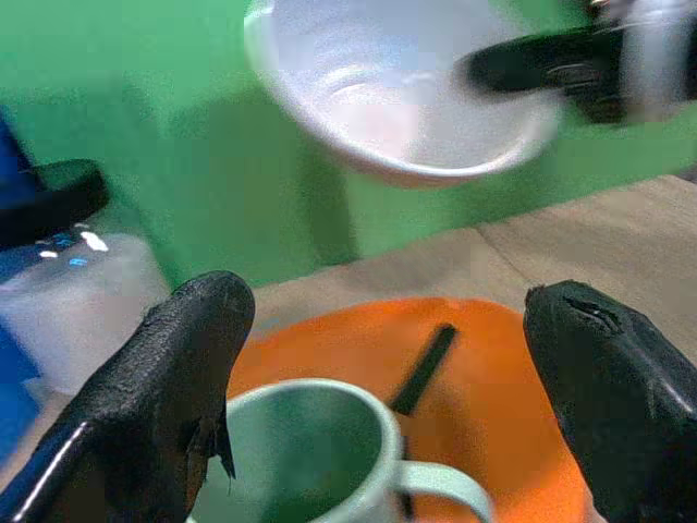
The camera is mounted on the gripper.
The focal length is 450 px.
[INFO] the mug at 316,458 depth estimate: 19 centimetres
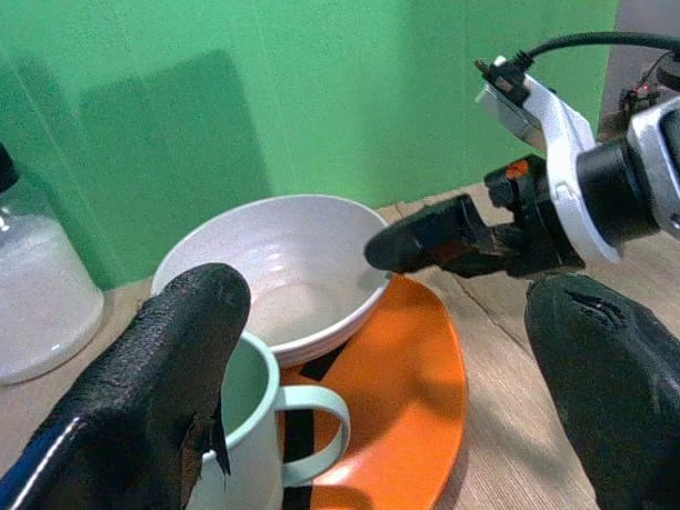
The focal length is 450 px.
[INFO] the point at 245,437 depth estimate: 17 centimetres
